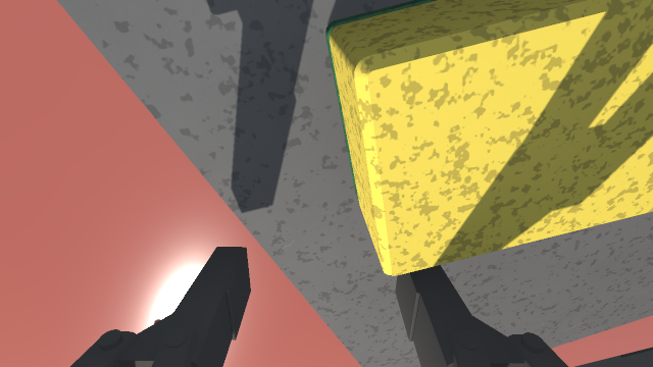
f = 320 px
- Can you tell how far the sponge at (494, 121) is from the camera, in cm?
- Maybe 6.3 cm.
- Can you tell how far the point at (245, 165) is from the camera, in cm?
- Maybe 10.6 cm.
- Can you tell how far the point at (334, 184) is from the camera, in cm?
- Maybe 11.6 cm.
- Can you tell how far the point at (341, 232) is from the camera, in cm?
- Maybe 13.1 cm.
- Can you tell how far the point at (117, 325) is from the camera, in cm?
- Maybe 14.6 cm.
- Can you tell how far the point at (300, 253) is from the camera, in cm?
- Maybe 13.5 cm.
